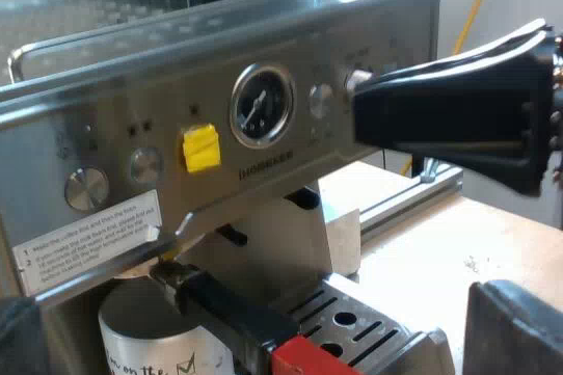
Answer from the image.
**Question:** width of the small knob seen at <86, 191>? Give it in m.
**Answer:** 0.019 m

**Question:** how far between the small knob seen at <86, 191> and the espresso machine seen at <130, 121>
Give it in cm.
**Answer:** 3.6 cm

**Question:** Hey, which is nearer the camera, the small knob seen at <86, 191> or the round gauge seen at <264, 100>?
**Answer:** the small knob

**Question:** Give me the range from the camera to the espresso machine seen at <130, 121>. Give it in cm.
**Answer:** 27.5 cm

